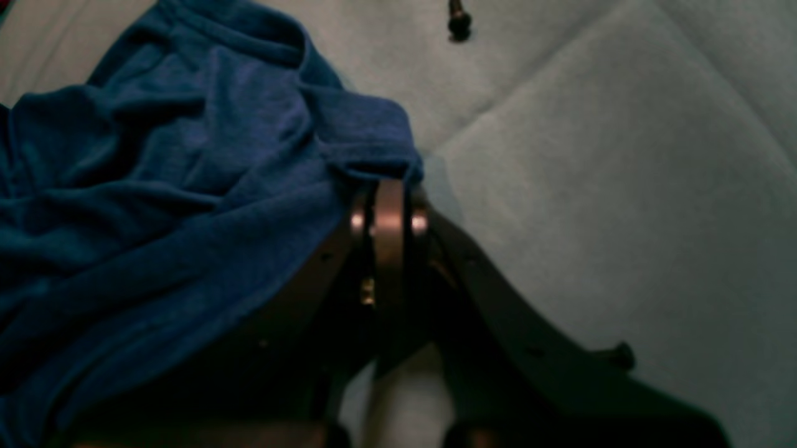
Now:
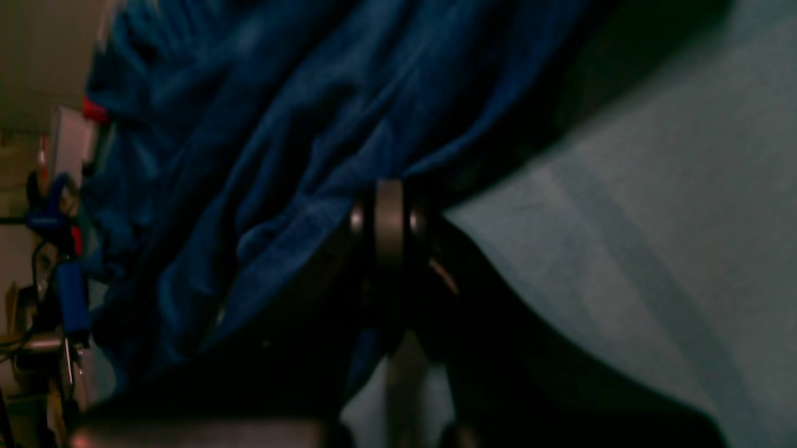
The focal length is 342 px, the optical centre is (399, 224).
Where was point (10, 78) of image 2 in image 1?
out of view
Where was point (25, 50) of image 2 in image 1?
out of view
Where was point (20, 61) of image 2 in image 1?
out of view
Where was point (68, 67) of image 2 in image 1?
out of view
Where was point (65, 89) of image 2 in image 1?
out of view
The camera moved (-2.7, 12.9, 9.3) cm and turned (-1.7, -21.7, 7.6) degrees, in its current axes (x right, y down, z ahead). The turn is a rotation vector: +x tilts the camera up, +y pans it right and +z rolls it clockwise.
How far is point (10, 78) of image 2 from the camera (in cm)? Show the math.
In image 1: out of view, so can't triangulate
Depth: about 51.3 cm
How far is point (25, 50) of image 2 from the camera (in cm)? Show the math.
In image 1: out of view, so can't triangulate
Depth: about 49.6 cm
